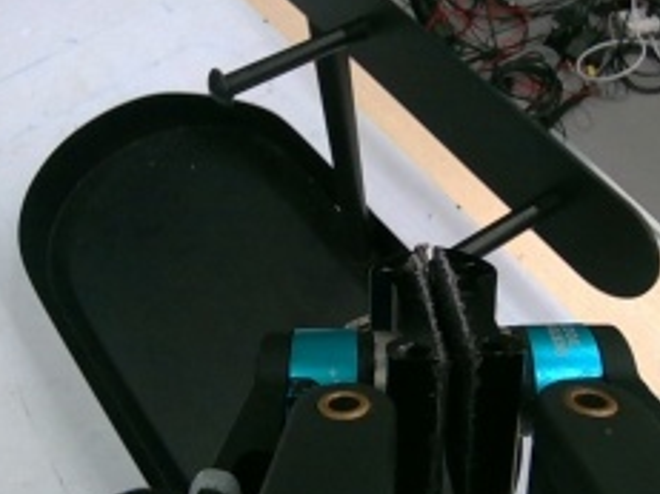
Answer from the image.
crossbar in view ... Yes
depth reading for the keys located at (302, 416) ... Not found
